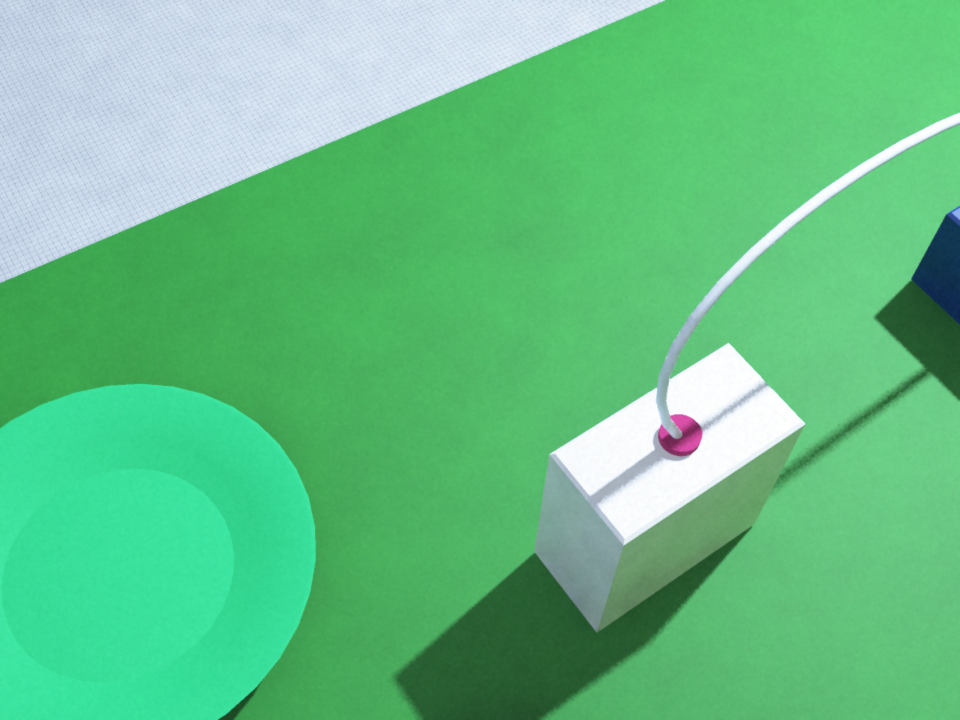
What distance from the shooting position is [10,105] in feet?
6.591

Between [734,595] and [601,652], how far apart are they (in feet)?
0.285

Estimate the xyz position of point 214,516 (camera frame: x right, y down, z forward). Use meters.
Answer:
(-0.158, 0.093, 0.736)

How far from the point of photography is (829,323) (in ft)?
2.714

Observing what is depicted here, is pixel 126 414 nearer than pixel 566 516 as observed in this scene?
No

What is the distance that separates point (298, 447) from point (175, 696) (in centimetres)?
16.8

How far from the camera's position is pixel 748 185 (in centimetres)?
89.0

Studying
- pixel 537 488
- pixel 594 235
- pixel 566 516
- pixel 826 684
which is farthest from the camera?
pixel 594 235

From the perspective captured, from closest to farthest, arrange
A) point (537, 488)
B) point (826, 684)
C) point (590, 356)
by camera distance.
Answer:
point (826, 684)
point (537, 488)
point (590, 356)

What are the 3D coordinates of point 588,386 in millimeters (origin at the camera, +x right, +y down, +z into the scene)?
(70, 17, 796)

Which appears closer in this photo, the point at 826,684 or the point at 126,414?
the point at 826,684

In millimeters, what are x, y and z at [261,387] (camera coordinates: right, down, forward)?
(-139, 18, 789)

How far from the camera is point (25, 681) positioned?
67.6cm

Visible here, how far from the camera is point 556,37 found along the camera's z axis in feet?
6.973

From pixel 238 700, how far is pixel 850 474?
1.277ft

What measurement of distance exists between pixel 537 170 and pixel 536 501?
26.3 centimetres

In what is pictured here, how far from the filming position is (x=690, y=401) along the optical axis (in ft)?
2.116

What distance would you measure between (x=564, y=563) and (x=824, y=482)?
0.183 metres

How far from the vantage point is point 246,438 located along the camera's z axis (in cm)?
74.8

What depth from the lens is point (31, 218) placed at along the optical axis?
6.191ft

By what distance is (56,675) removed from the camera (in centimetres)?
68.2

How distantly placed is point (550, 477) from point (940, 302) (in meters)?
0.346

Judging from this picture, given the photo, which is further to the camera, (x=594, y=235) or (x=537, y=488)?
(x=594, y=235)
